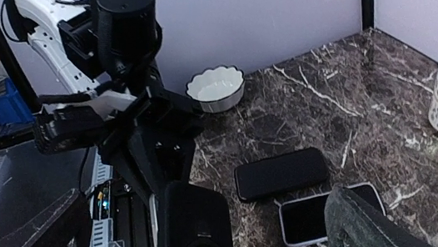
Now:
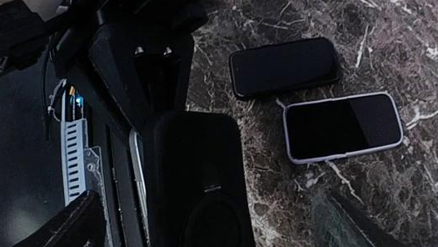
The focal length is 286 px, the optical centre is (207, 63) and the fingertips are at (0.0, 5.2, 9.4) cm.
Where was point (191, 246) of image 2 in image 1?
out of view
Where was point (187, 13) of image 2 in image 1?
[190, 124]
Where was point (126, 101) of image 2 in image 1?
[149, 172]
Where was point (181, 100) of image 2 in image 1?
[186, 178]
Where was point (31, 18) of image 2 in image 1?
[96, 117]
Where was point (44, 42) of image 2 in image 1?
[100, 133]
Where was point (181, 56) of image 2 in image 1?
[186, 151]
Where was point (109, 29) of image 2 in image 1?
[141, 129]
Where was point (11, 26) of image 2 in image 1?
[86, 118]
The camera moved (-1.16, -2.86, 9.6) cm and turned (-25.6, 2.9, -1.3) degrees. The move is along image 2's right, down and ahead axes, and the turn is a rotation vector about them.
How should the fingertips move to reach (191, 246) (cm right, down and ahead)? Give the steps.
Same point in image 1: out of view, so can't triangulate
Depth by eye ≈ 12.3 cm
Right of the camera ≈ -0.8 cm
Down from the camera ≈ 9.2 cm
From the fingertips = (right, down, depth) − fingertips = (-0.8, 9.2, 12.3) − (0.0, 5.2, 9.4) = (-0.8, 4.0, 2.9) cm
Between the fingers? no
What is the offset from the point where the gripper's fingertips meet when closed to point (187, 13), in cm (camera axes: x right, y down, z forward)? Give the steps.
Same point in image 1: (190, 124)
Lens distortion: too large to triangulate
Depth by eye ≈ 15.9 cm
Right of the camera = (x − centre x) × depth / focal length = (187 − 207) × 15.9 / 286 = -1.1 cm
Down from the camera = (y − centre y) × depth / focal length = (13 − 63) × 15.9 / 286 = -2.8 cm
From the fingertips = (right, down, depth) − fingertips = (-1.1, -2.8, 15.9) − (0.0, 5.2, 9.4) = (-1.1, -8.0, 6.5) cm
Between the fingers? no
